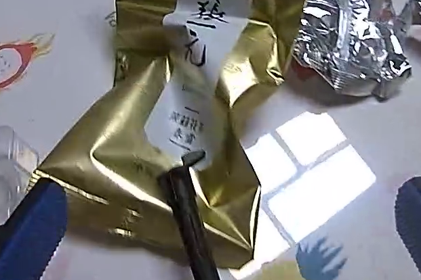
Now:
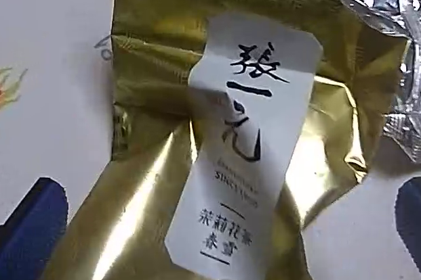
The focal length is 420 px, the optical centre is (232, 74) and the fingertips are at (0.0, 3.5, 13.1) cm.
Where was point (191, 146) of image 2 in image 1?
[166, 71]
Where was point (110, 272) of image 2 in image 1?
[104, 143]
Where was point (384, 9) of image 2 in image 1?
out of view
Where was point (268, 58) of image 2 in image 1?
[217, 9]
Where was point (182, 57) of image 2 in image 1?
[161, 11]
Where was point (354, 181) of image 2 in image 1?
[273, 83]
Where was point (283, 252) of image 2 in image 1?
[222, 129]
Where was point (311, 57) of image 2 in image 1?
[244, 6]
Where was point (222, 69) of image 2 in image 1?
[185, 16]
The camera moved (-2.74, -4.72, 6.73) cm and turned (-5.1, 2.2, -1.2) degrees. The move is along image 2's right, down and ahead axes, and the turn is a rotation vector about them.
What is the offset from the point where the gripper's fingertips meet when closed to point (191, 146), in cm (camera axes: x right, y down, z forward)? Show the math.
In image 1: (166, 71)
Lens distortion: small
With the camera's turn undone = (166, 71) rotated by (5.1, -2.2, 1.2) degrees = (149, 32)
Parallax in y = 32 - 146 = -114 px
Pixels from centre = 32 - 74 = -42 px
Depth = (focal length * move down - pixels from centre * move ahead) / parallax = (420 * (-4.72) - (-42) * 6.73) / (-114) = (-1982.4 - (-282.66)) / (-114) = -1699.74 / (-114) = 14.9 cm
Right of the camera = (x - centre x) * depth / focal length = (191 - 232) * 14.9 / 420 = -1.5 cm
Down from the camera = (y - centre y) * depth / focal length = (146 - 74) * 14.9 / 420 = 2.6 cm
Offset = (right, down, depth) - fingertips = (-1.5, 2.6, 14.9) - (0.0, 3.5, 13.1) = (-1.5, -0.9, 1.8) cm
If I closed now, would that point be between the fingertips? no
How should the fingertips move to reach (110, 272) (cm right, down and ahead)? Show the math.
In image 1: (104, 143)
Lens distortion: too large to triangulate
Depth by eye ≈ 11.2 cm
Right of the camera ≈ -3.7 cm
Down from the camera ≈ 6.0 cm
Offset = (right, down, depth) - fingertips = (-3.7, 6.0, 11.2) - (0.0, 3.5, 13.1) = (-3.7, 2.5, -1.9) cm
If I closed now, would that point be between the fingertips? no
